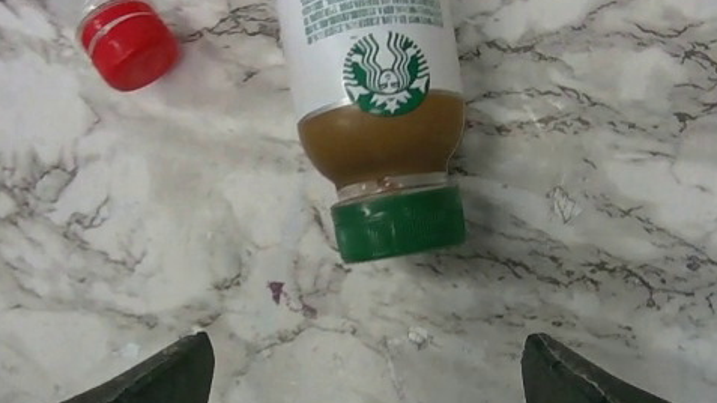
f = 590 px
The fingertips would draw even with the red cap after a forward move of 0.12 meters.
Compared with the jaws, the red cap is off to the left.
